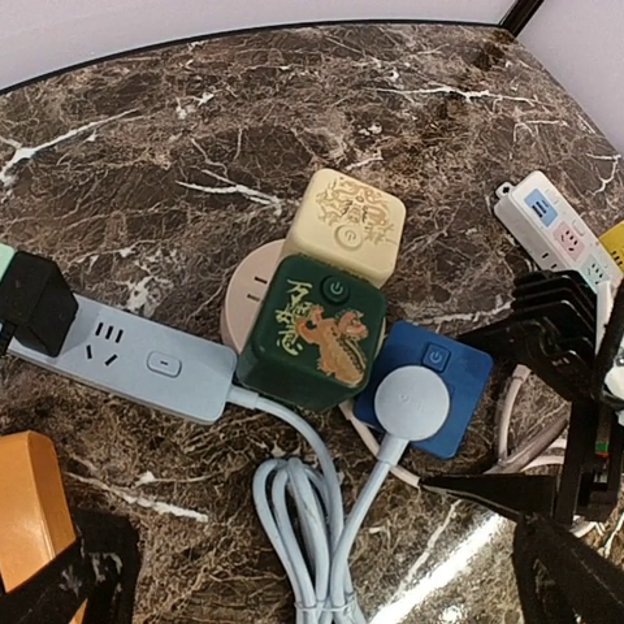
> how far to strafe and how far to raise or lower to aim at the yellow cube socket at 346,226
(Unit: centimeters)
0.7 cm right, then 3.6 cm up
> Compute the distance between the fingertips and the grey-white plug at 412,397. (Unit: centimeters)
12.2 cm
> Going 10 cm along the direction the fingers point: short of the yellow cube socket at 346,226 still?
yes
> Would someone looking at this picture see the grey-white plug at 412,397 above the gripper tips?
yes
